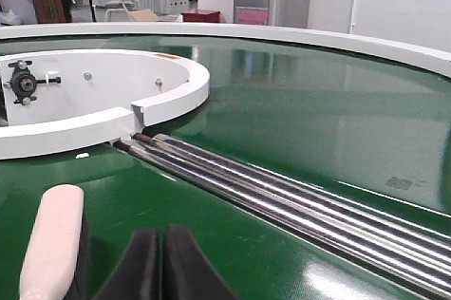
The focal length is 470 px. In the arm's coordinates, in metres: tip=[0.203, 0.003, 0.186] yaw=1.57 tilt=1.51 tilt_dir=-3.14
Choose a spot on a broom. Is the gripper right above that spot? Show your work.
Broom: at (58, 245)
Spot straight below the gripper: below the image
Offset right in the image ≈ -0.073 m
Offset up in the image ≈ 0.183 m
Image right, in the arm's axes = (cos(yaw), sin(yaw)) = (cos(1.57), sin(1.57)) = (0.001, 1.000)
Image up, in the arm's axes = (-sin(yaw), cos(yaw)) = (-1.000, 0.001)
Move = offset right * image right + offset up * image up = -0.073 * (0.001, 1.000) + 0.183 * (-1.000, 0.001) = (-0.183, -0.073) m
New position = tip + move = (0.203, 0.003) + (-0.183, -0.073) = (0.020, -0.070) m
Length of the move = sqrt((-0.183)^2 + (-0.073)^2) = 0.197 m
Lined up (within 0.02 m)? 0.197 >= 0.02, so no
